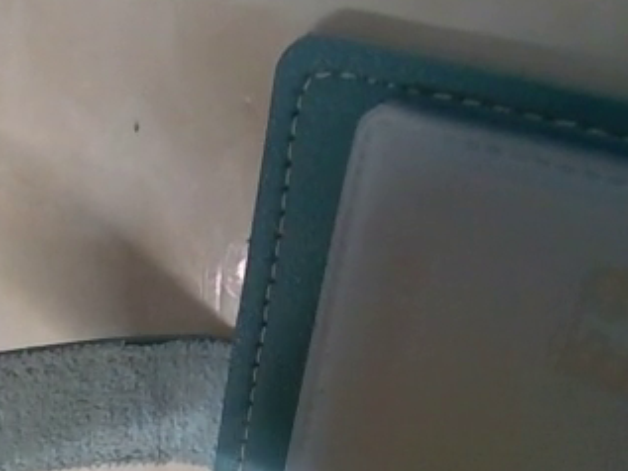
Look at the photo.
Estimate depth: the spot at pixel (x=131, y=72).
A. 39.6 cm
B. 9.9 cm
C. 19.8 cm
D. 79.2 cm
B.
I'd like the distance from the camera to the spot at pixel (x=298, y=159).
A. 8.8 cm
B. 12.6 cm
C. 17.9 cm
A.
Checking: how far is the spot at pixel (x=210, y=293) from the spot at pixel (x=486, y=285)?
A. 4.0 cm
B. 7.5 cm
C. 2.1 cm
A.
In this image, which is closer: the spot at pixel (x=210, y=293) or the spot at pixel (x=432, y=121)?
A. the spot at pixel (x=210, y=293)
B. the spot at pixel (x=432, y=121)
B.
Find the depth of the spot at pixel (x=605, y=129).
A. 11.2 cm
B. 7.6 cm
B.
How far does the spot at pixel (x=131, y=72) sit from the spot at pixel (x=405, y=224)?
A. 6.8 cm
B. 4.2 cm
B.
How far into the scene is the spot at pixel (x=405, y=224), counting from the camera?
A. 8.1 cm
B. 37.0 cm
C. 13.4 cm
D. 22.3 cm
A.
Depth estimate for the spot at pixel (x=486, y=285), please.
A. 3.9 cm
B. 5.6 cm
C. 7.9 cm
C.
